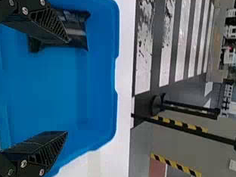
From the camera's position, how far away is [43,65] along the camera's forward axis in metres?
0.317

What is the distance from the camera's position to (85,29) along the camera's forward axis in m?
0.339

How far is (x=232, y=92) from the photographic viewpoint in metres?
10.473

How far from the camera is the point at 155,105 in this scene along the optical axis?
8.356 feet

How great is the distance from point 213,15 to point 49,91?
643.6 centimetres

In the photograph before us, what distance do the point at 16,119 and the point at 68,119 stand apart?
0.381 ft

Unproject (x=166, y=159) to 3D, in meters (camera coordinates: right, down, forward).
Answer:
(0.752, 1.107, 2.520)

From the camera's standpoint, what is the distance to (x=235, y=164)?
193.7cm

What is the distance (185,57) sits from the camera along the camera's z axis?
3.526 metres

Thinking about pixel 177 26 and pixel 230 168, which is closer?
pixel 230 168

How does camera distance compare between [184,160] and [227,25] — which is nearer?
[184,160]

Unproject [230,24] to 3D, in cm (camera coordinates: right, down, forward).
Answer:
(531.9, -303.5, 738.8)

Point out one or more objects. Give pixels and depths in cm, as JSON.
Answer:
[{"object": "pouch", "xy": [76, 30], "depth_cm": 32.2}]

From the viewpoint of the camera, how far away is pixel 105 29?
0.366 metres

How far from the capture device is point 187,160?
2316 mm

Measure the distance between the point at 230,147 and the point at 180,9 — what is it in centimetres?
235.4

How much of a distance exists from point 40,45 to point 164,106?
2387 millimetres

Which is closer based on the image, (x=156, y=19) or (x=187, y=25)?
(x=156, y=19)
